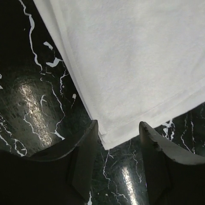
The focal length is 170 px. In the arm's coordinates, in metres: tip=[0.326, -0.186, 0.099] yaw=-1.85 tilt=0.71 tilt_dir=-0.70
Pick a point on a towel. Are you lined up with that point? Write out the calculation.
Towel: pixel (153, 64)
Spot straight below the gripper: (97, 103)
Error right in the image ≈ 0.083 m
Error up in the image ≈ 0.054 m
Image right, in the arm's axes = (cos(yaw), sin(yaw)) = (cos(-1.85), sin(-1.85)) = (-0.276, -0.961)
Image up, in the arm's axes = (-sin(yaw), cos(yaw)) = (0.961, -0.276)
Move = error right · image right + error up · image up = 0.083 · (-0.276, -0.961) + 0.054 · (0.961, -0.276) = (0.029, -0.095) m
New position = tip + move = (0.326, -0.186) + (0.029, -0.095) = (0.355, -0.281) m
Distance to move = √(0.029² + (-0.095)²) = 0.099 m
Lined up (within 0.02 m)? 0.099 ≥ 0.02, so no
